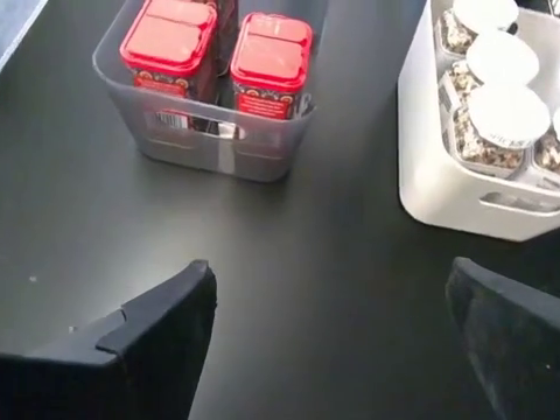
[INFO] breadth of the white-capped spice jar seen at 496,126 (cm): 4.6
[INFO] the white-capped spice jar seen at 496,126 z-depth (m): 0.221
